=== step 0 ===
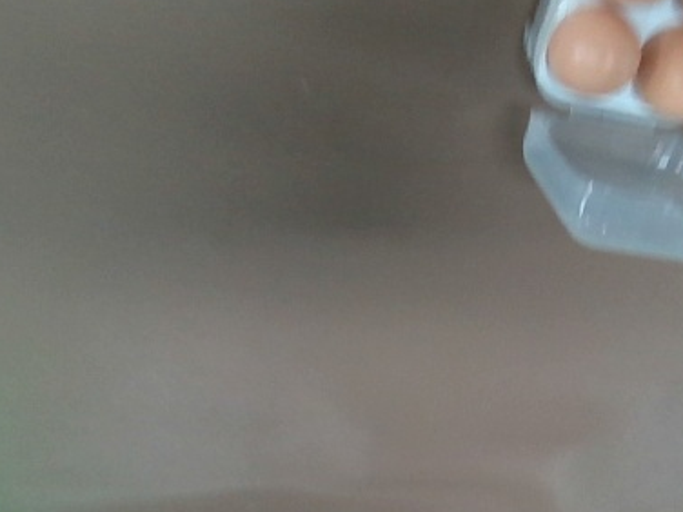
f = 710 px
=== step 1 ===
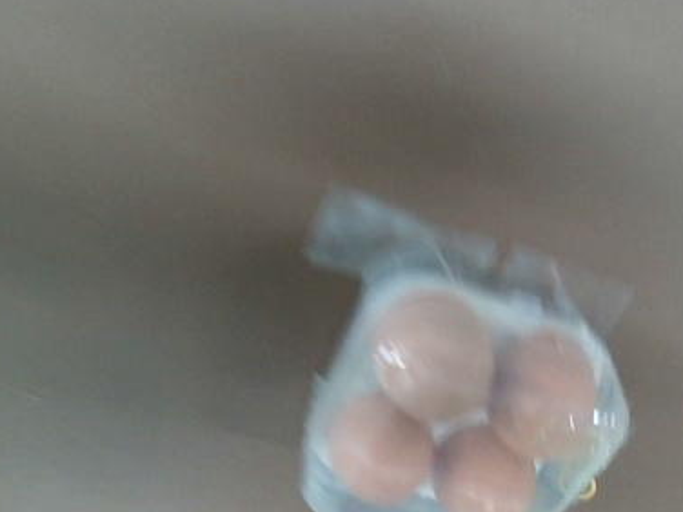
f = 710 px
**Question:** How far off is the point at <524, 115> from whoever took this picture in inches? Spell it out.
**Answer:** ten inches

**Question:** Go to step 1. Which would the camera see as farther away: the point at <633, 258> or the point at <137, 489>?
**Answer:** the point at <137, 489>

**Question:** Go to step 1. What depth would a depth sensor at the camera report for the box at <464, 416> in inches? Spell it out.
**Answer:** ten inches

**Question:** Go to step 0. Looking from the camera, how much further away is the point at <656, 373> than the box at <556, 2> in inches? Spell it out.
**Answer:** seven inches

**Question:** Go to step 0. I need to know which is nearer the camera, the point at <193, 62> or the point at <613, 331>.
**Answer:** the point at <193, 62>

